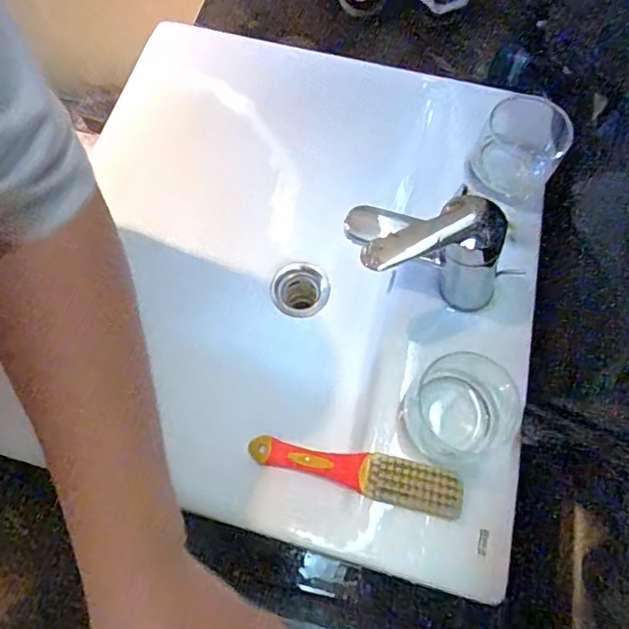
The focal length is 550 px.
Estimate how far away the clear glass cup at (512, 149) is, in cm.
49.6
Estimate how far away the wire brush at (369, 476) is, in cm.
42.1
